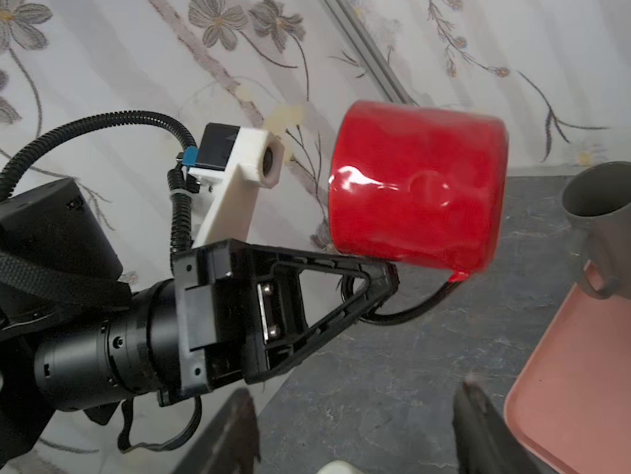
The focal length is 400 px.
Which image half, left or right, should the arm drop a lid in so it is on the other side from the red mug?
left

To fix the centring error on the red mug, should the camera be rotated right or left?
right

